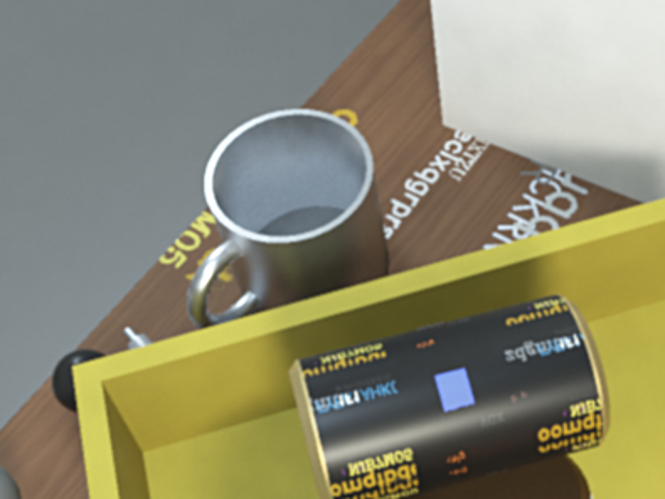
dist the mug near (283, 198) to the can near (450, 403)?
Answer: 23.0 cm.
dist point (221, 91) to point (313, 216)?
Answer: 133.6 cm.
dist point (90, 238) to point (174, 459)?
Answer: 127.7 cm.
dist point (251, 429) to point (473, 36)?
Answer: 23.2 cm.
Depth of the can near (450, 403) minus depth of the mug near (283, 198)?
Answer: -20.0 cm.
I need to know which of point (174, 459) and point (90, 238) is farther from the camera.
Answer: Point (90, 238).
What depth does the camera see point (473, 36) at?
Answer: 64.4 cm.
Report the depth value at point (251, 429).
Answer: 61.9 cm.
